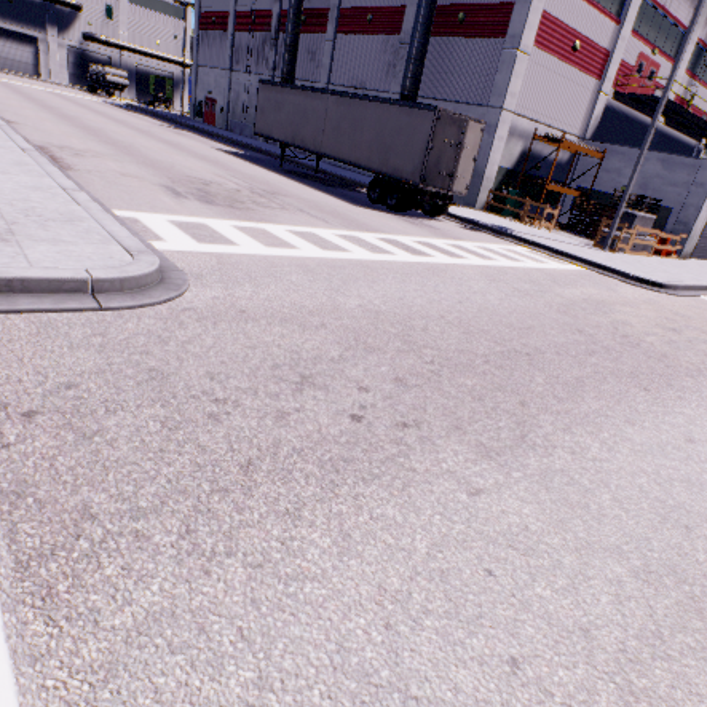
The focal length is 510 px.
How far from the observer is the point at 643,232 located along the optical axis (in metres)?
23.6

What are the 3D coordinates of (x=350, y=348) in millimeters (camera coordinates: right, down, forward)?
(-18, -41, 6592)

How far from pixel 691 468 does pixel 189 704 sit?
5.36m

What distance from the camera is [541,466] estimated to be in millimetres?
4719

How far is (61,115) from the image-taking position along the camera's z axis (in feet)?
96.3

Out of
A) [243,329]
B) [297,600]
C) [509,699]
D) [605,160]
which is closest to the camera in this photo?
[509,699]

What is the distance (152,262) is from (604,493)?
20.8 ft

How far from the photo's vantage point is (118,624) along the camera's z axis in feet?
8.47

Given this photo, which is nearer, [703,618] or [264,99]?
[703,618]

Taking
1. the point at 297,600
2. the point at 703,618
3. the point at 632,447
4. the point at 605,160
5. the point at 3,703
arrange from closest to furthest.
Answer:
1. the point at 3,703
2. the point at 297,600
3. the point at 703,618
4. the point at 632,447
5. the point at 605,160

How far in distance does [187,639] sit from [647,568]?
324 centimetres

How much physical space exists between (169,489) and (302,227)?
36.2 feet

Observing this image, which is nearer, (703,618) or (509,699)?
(509,699)

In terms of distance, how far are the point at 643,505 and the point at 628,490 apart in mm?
209

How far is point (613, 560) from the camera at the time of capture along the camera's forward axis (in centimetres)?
363

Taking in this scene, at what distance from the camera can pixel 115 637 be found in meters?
2.52

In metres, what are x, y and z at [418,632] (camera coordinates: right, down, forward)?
(0.38, 1.60, 2.79)

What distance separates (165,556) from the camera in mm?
3030

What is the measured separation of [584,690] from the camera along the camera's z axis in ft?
8.53

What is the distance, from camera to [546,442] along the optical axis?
17.0ft

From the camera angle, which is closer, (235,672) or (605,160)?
(235,672)

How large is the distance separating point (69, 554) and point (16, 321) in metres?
3.51

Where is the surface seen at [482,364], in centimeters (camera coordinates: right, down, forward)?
(181, 17, 697)
